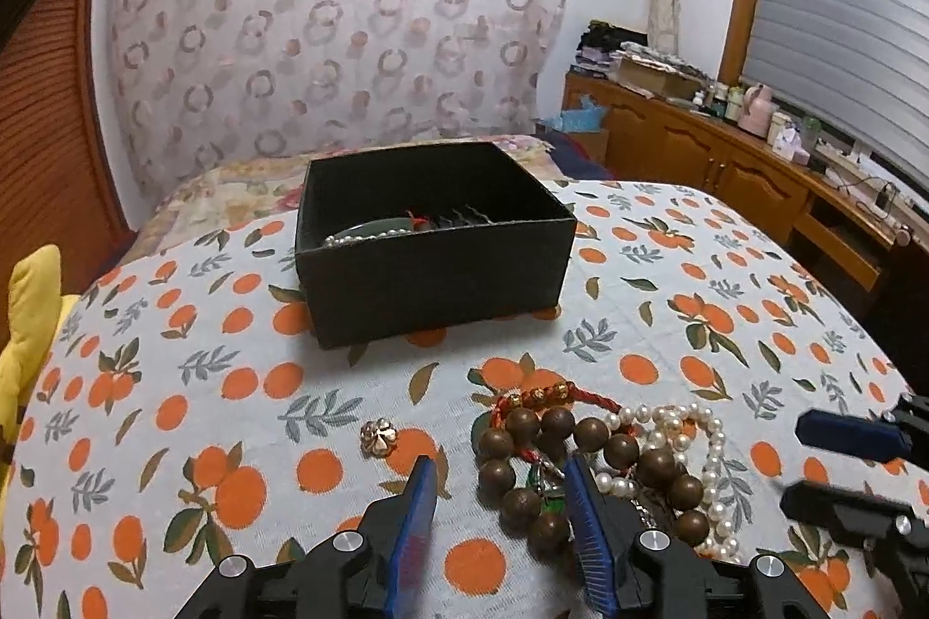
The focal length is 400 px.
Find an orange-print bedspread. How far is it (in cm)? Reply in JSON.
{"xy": [180, 431], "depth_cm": 13.9}
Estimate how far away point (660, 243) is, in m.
0.294
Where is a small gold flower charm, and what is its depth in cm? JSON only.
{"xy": [379, 436], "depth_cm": 15.2}
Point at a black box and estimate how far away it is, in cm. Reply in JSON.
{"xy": [432, 276], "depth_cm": 17.3}
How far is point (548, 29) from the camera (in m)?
1.542
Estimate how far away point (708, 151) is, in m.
1.230
